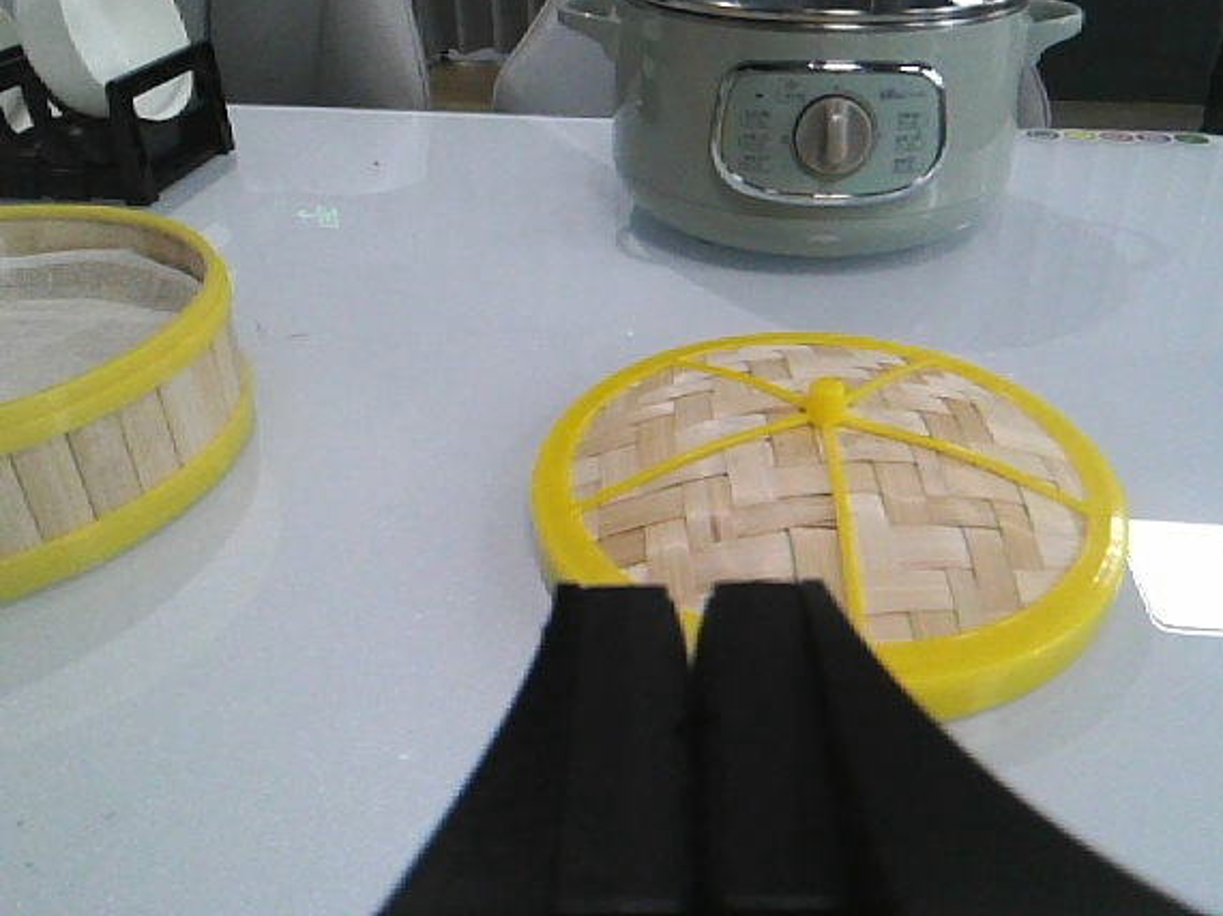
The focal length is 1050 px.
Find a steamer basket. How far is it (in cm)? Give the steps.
Pixel: (885, 470)
Edge pixels: (568, 412), (1114, 592)
Size in the image = sqrt((1114 - 568)^2 + (592 - 412)^2) = 575 px
True size ≈ 21.3 cm
Distance = focal length * true size / size in the image = 1050 * 21.3 / 575 = 38.9 cm
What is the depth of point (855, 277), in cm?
59.9
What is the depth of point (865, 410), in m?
0.401
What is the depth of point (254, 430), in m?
0.455
